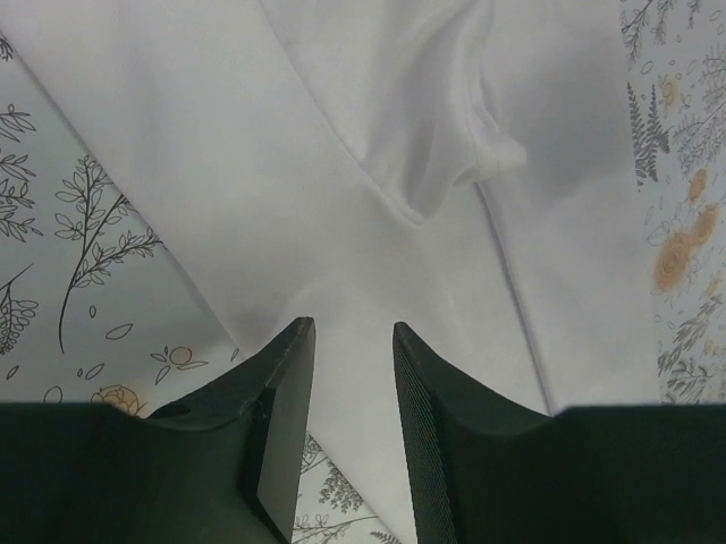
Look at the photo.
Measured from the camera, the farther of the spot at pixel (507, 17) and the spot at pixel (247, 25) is the spot at pixel (507, 17).
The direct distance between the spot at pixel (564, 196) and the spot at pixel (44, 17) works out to 9 inches.
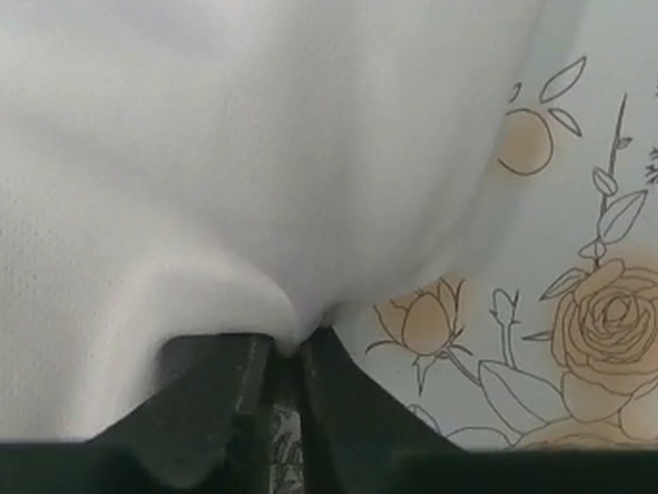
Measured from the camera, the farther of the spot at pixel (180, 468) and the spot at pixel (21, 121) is the spot at pixel (21, 121).
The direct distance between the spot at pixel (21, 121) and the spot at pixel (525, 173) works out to 4 inches.
